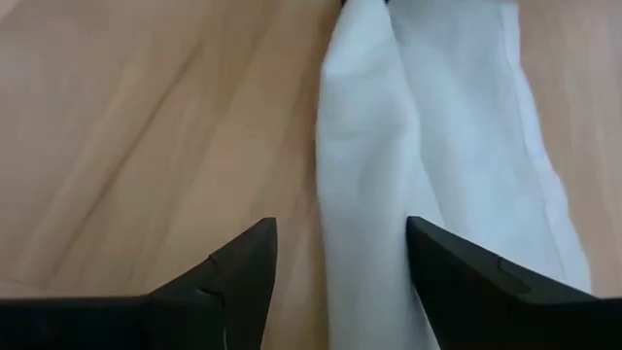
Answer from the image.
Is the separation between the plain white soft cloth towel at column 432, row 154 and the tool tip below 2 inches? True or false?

False

